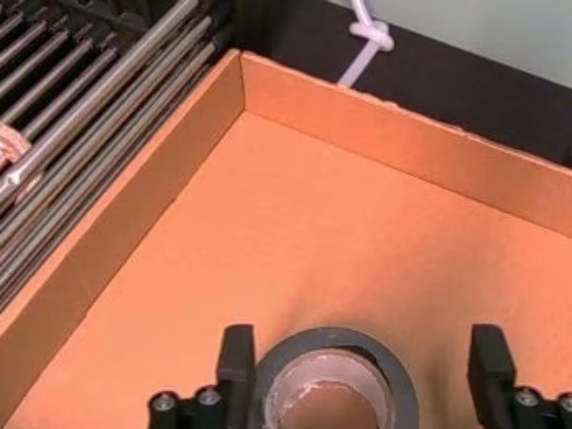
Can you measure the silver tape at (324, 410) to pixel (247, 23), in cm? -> 17.8 cm
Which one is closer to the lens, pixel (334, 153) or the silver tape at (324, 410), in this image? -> the silver tape at (324, 410)
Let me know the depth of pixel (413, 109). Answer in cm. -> 33.5 cm
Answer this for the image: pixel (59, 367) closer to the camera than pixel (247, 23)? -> yes
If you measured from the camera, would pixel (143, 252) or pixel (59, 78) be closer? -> pixel (143, 252)
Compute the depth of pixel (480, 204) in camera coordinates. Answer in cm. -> 29.7 cm
